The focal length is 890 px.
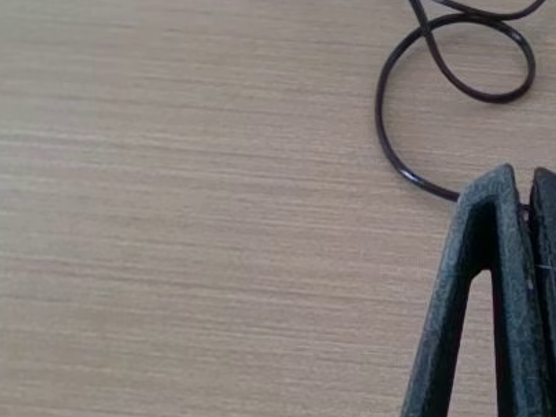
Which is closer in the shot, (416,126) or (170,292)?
(170,292)

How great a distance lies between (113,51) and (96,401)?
0.189m

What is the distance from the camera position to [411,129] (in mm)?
387

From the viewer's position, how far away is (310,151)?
0.385 metres

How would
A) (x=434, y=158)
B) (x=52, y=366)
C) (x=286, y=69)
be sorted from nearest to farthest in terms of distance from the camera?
(x=52, y=366), (x=434, y=158), (x=286, y=69)

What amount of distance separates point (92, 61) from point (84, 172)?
0.237 ft

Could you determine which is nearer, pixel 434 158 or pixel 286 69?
pixel 434 158

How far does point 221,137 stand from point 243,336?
0.342 ft

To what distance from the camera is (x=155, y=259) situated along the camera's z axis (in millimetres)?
356

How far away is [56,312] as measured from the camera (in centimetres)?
34.5

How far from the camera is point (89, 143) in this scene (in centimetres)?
40.3

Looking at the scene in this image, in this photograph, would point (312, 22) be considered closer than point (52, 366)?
No

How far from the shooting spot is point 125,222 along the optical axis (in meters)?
0.370

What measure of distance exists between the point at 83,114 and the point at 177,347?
5.36 inches

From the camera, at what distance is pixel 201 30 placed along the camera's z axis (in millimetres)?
447

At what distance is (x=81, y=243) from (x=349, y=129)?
0.392 ft

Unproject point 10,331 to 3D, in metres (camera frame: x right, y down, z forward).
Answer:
(-0.094, 0.045, 0.342)

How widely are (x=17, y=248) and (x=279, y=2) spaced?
180 mm

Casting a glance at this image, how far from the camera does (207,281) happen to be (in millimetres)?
345

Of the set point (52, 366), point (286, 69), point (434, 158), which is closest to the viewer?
point (52, 366)

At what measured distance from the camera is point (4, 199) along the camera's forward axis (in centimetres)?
38.7

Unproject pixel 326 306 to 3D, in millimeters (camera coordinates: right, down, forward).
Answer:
(19, 37, 330)

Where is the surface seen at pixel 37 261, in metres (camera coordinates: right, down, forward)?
(-0.089, 0.021, 0.362)
